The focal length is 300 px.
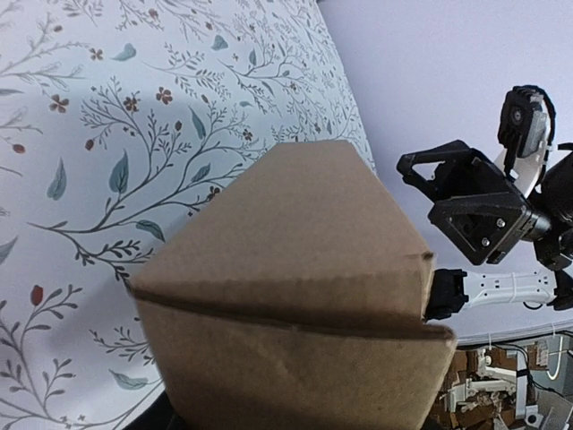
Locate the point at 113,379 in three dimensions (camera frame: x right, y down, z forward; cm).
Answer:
(-10.5, 10.4, 14.8)

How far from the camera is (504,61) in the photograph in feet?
1.707

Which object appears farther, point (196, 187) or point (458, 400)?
point (458, 400)

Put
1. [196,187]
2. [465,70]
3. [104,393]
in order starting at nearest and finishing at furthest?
[104,393]
[196,187]
[465,70]

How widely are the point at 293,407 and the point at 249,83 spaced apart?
345 mm

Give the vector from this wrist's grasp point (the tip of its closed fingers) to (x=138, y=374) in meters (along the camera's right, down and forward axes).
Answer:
(-0.094, 0.054, 0.070)

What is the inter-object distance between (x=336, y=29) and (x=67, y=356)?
2.845 ft

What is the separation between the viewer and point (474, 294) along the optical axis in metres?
0.451

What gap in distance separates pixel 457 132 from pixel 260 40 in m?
0.495

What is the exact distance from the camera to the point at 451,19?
1.851 ft

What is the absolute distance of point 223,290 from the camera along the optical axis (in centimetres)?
4.4

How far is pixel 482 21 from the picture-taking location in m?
0.525

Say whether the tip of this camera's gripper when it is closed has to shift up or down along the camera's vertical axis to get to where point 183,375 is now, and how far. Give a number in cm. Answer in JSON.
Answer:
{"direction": "up", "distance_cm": 2.2}

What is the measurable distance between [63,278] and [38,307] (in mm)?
23

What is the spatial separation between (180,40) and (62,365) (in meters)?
0.286

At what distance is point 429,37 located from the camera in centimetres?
60.4

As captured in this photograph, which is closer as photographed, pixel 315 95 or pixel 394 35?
pixel 315 95

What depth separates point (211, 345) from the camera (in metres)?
0.045

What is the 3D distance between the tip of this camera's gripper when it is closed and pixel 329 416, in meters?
0.049

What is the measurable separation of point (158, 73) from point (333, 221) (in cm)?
23.6

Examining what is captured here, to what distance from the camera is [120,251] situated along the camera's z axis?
177 mm

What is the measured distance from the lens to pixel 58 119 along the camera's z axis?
0.504ft

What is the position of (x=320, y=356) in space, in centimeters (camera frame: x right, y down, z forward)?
(0.6, 2.2, 4.3)

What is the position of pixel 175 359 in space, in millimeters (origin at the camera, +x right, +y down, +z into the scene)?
(-19, 26, 47)

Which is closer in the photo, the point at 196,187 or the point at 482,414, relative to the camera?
the point at 196,187

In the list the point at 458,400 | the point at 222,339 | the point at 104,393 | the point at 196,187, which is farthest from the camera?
the point at 458,400

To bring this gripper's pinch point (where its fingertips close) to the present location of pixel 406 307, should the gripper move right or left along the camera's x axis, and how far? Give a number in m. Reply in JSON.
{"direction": "right", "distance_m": 0.018}
